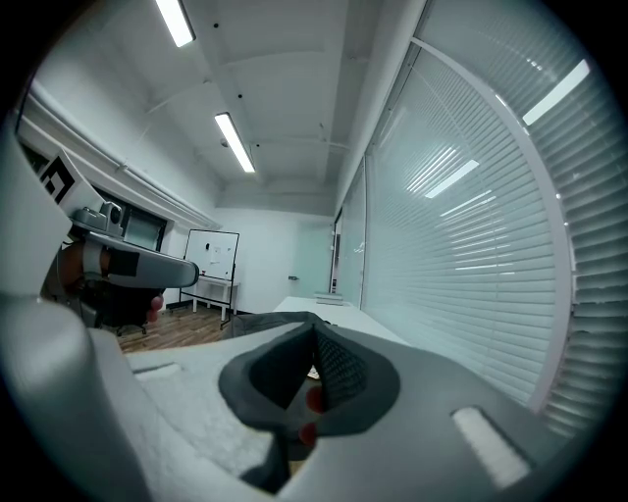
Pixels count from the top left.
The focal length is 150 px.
Prompt: How far from the camera would you say the spot at (236, 192) is? Use feet. Use a full sentence.
Response: The estimated depth of the spot at (236, 192) from the camera is 11.7 feet.

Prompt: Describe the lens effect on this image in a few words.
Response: Strong fisheye distortion with dark corners

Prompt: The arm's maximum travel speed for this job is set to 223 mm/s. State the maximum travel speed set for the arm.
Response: The arm's maximum travel speed is set to 223 mm/s.

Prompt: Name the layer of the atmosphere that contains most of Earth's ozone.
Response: The stratosphere

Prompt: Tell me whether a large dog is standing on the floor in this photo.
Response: No, there is no dog standing on the floor.

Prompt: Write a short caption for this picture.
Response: Gripper's view of a white-walled room

